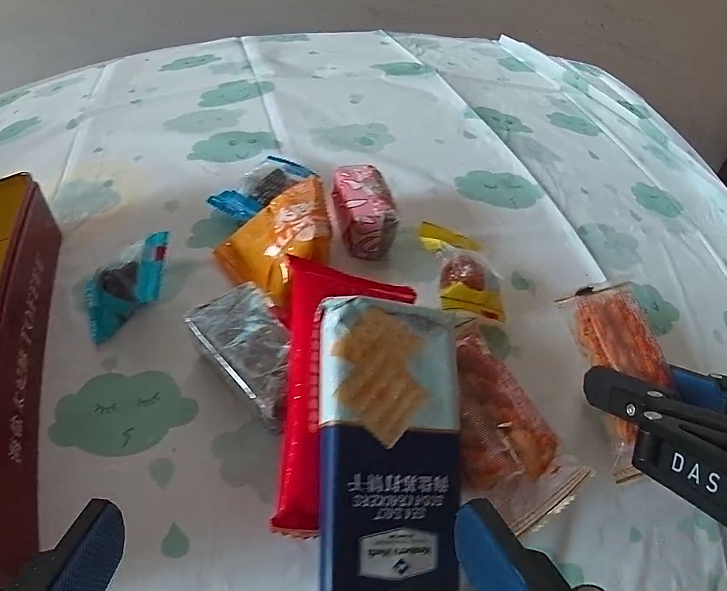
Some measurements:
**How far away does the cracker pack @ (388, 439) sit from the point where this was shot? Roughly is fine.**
148 mm

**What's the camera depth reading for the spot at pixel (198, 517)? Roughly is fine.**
157 mm

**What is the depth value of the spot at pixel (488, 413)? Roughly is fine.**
179 mm

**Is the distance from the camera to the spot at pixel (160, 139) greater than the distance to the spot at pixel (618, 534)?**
Yes

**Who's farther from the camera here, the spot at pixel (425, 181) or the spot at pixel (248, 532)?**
The spot at pixel (425, 181)

